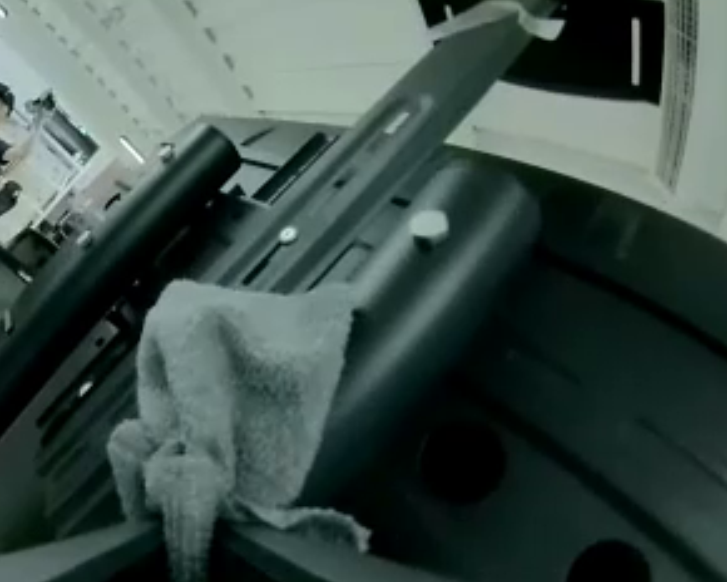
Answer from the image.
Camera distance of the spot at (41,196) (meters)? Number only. 3.805
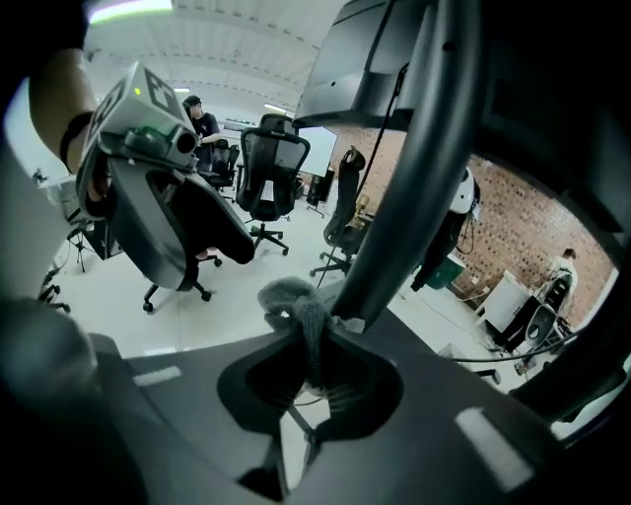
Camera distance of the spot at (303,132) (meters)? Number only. 2.043
